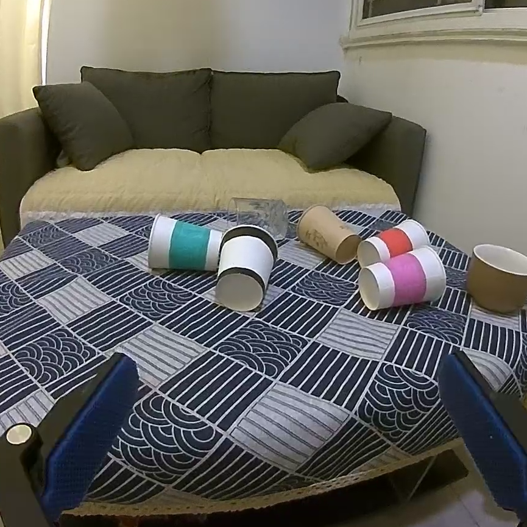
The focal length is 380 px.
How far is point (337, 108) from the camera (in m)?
1.264
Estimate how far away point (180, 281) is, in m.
0.476
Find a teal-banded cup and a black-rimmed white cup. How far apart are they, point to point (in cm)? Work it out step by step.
Teal-banded cup: pixel (178, 244), depth ≈ 46.7 cm
Black-rimmed white cup: pixel (250, 252), depth ≈ 43.6 cm
Offset in the image plane ≈ 9.7 cm
Depth offset = 46.7 − 43.6 = 3.1 cm
Straight-line distance = √(offset in the image plane² + depth offset²) = √(9.7² + 3.1²) = 10.2 cm
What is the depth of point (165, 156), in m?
1.218
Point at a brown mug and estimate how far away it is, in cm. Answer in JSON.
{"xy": [503, 276], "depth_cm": 43.2}
